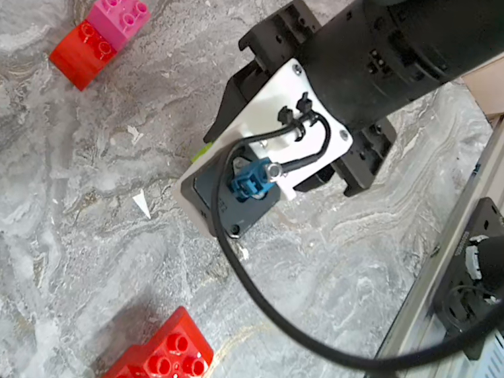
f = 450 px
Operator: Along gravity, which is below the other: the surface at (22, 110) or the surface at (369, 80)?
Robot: the surface at (22, 110)
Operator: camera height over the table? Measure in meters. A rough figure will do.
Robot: 0.28 metres
